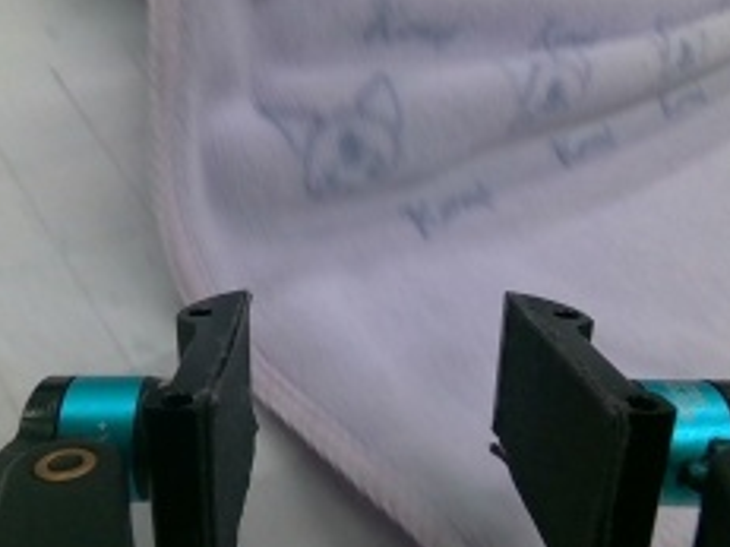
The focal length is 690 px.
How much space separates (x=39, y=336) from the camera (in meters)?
0.112

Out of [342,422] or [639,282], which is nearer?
[342,422]

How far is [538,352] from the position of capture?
0.090 metres

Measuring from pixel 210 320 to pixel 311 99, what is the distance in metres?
0.080

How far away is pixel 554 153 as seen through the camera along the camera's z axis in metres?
0.191

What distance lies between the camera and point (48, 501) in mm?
58

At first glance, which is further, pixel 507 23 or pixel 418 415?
pixel 507 23

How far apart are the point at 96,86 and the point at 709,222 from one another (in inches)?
6.54

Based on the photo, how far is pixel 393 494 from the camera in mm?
101

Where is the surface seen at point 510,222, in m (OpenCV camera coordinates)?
(0.035, -0.012, 0.173)

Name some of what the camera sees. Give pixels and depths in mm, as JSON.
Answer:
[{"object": "towel", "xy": [523, 140], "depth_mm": 186}]

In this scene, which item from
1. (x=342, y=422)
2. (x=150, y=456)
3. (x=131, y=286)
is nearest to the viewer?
(x=150, y=456)

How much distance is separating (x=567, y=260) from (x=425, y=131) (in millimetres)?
47

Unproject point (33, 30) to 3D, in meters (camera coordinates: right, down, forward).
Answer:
(-0.078, -0.057, 0.157)

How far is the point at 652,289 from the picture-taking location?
17.5 centimetres

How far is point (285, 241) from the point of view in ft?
0.435

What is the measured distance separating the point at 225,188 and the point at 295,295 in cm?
2.5

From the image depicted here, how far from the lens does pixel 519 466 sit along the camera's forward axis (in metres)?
0.093
